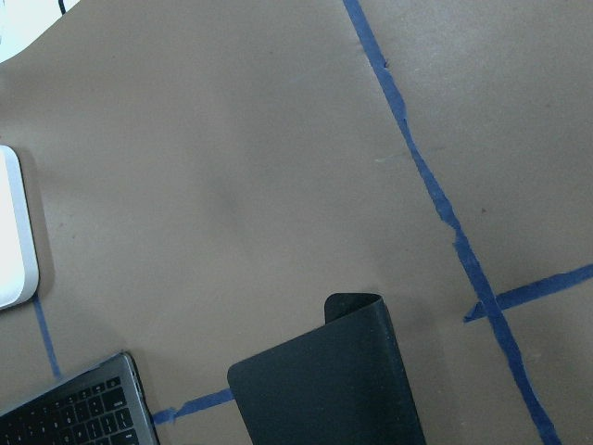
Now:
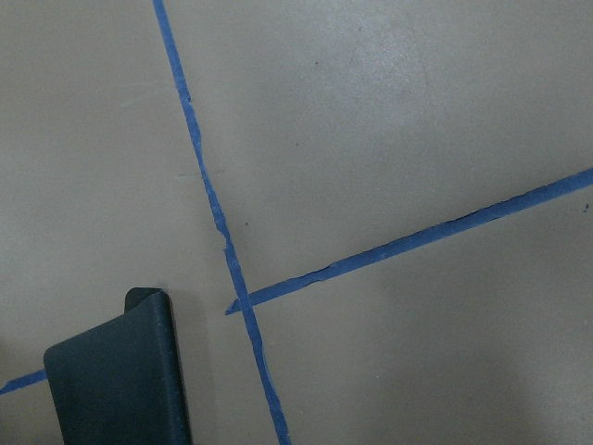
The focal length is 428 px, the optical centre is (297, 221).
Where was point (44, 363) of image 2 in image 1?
[228, 382]
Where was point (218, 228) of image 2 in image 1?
[442, 218]
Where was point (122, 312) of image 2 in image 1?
[323, 323]
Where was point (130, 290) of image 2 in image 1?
[329, 297]
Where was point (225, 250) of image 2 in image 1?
[456, 244]
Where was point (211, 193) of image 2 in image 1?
[428, 175]
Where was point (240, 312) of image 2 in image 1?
[485, 319]
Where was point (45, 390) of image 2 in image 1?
[233, 412]
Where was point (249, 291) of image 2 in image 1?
[496, 293]
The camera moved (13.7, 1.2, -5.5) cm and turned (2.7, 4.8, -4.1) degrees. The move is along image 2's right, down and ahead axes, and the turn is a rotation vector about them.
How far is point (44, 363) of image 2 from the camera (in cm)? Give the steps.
In image 1: (228, 382)
Lens distortion: small
With the camera's turn undone = (228, 382) rotated by (-2.7, -4.8, 4.1) degrees = (176, 402)
Shift in x = 176 − 44 = 132 px
Pixels from centre = 176 − 297 = -121 px
Depth = (focal length × move right − pixels from centre × move ahead) / shift = (428 × 13.7 − (-121) × (-5.5)) / 132 = (5863.6 − 665.5) / 132 = 5198.1 / 132 = 39.4 cm
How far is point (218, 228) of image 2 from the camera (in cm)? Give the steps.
In image 1: (442, 218)
Lens distortion: small
With the camera's turn undone = (442, 218) rotated by (-2.7, -4.8, 4.1) degrees = (402, 247)
Shift in x = 402 − 218 = 184 px
Pixels from centre = 402 − 297 = 105 px
Depth = (focal length × move right − pixels from centre × move ahead) / shift = (428 × 13.7 − 105 × (-5.5)) / 184 = (5863.6 − (-577.5)) / 184 = 6441.1 / 184 = 35.0 cm
